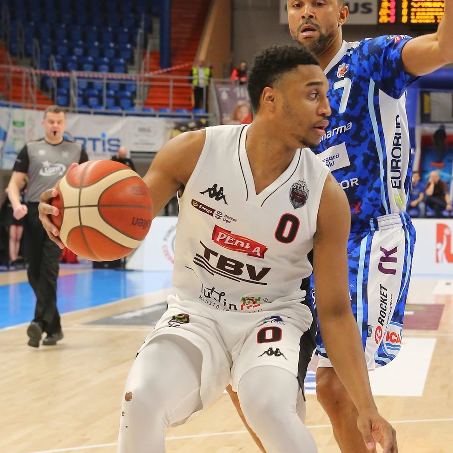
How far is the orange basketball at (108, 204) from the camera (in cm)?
263.9
